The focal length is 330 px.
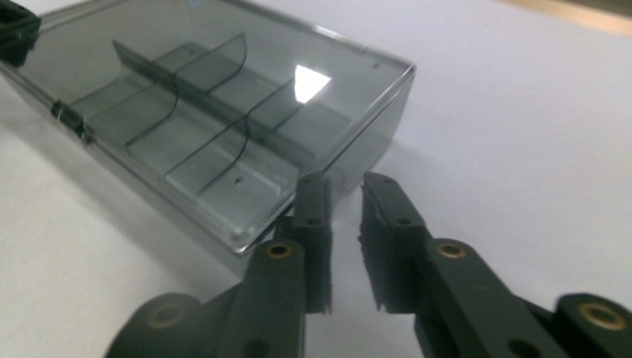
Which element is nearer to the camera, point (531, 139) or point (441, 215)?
point (441, 215)

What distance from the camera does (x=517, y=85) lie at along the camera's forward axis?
9.06 inches

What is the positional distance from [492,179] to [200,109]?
6.73 inches

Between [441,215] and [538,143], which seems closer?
[441,215]

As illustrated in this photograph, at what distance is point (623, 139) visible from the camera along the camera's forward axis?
0.198 meters

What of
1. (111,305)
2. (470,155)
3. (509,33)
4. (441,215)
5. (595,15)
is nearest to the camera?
(111,305)

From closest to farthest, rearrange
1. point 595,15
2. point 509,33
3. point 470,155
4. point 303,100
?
point 470,155 < point 303,100 < point 509,33 < point 595,15

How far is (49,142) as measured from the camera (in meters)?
0.185

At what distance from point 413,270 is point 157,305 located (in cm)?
5.3

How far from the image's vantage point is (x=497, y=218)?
16.1cm

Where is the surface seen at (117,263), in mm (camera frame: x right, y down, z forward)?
(-87, 37, 142)

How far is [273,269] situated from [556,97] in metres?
0.248

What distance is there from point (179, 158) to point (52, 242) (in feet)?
0.224

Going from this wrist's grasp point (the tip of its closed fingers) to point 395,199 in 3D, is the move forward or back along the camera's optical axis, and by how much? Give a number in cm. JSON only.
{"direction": "back", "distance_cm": 2.9}

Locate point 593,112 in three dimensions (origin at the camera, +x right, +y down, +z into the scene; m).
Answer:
(0.185, -0.044, 0.213)

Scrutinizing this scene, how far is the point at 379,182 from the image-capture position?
0.302 ft

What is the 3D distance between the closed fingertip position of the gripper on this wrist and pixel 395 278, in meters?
0.043

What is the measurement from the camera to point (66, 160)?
0.583ft

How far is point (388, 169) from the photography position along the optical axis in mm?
180

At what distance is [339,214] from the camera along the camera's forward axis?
0.160m

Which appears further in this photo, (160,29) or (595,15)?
(595,15)

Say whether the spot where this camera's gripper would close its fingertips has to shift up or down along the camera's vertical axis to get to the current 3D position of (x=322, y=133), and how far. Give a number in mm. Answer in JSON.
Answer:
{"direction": "up", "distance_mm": 33}

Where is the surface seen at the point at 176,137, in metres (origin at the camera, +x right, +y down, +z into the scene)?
(-0.081, -0.023, 0.188)

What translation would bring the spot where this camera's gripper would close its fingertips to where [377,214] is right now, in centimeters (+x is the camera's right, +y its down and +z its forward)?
(0.6, 0.2, -3.3)

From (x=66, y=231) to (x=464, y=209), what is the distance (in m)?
0.193

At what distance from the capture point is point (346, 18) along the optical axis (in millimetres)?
284

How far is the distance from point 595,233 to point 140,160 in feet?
0.774
